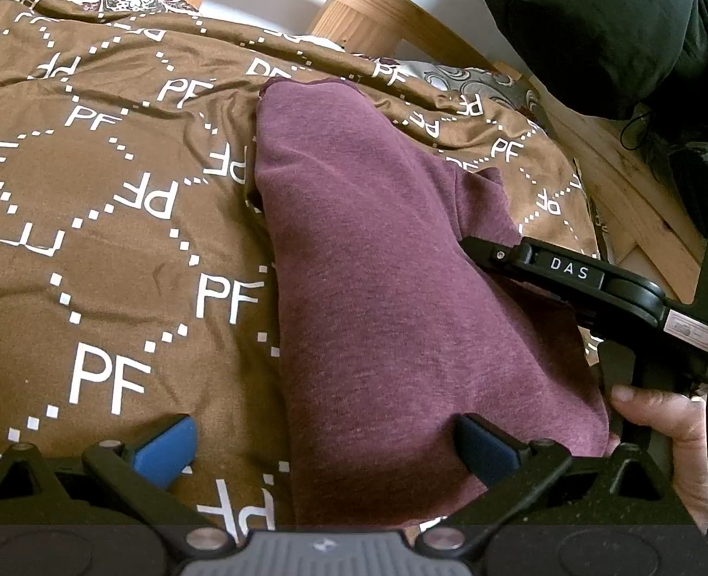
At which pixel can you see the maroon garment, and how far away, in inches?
column 376, row 283, 6 inches

